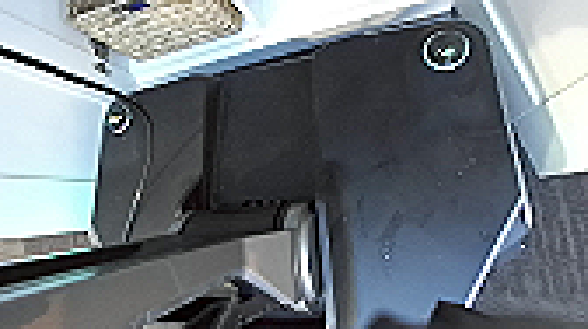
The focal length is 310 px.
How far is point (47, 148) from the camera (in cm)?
57.4
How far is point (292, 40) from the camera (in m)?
0.70
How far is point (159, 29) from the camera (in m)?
0.65
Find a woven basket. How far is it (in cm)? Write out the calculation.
Position in the image: (155, 22)
Opposite edges: (82, 31), (239, 31)
Size in the image = 239 − 82 = 157 px
Real size ≈ 32.5 cm
Depth = focal length × real size ÷ size in the image = 310 × 32.5 ÷ 157 = 64.2 cm
